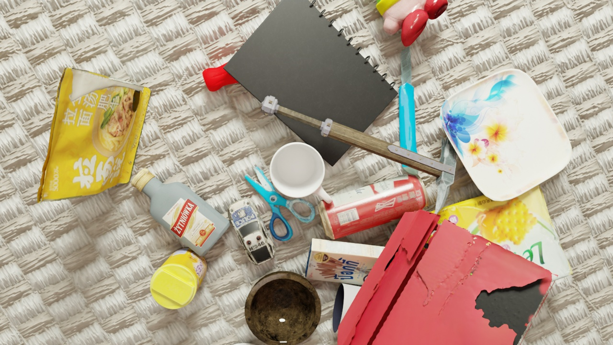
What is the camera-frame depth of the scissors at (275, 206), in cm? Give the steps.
Edge pixels: (244, 175), (293, 233)
True span across the view ≈ 12.5 cm
Span in pixels = √((293 - 244)² + (233 - 175)²) = 76 px
Focal length ≈ 440 px
Distance from the camera = focal length · true span / span in pixels = 440 · 12.5 / 76 = 72.4 cm
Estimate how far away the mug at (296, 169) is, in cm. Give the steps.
Edge pixels: (269, 171), (325, 171)
True span across the view ≈ 8.7 cm
Span in pixels = 325 - 269 = 56 px
Distance from the camera = focal length · true span / span in pixels = 440 · 8.7 / 56 = 68.4 cm
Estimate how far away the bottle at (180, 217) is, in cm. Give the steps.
Edge pixels: (135, 174), (216, 242)
True span across the view ≈ 16.8 cm
Span in pixels = √((216 - 135)² + (242 - 174)²) = 106 px
Distance from the camera = focal length · true span / span in pixels = 440 · 16.8 / 106 = 69.7 cm
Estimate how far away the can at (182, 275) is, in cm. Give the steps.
Edge pixels: (194, 252), (161, 305)
True span across the view ≈ 9.7 cm
Span in pixels = √((194 - 161)² + (305 - 252)²) = 62 px
Distance from the camera = focal length · true span / span in pixels = 440 · 9.7 / 62 = 68.8 cm
